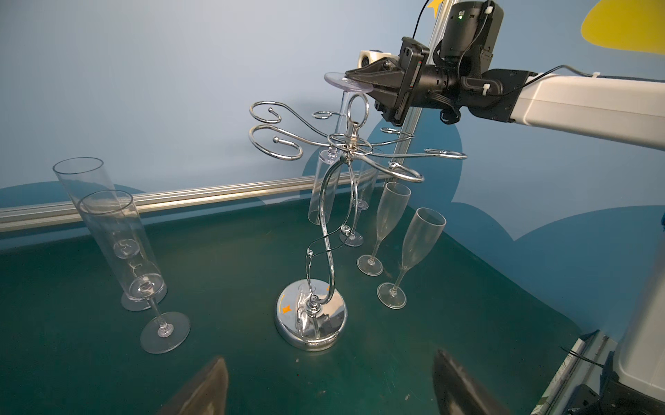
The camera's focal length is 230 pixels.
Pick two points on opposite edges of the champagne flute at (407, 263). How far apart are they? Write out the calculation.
Physical span ≈ 21.6 cm
Edges: (386, 305), (434, 210)
Span in the image = √((434 - 386)² + (305 - 210)²) = 106 px
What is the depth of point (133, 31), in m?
0.40
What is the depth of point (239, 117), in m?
0.56
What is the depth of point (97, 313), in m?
0.39
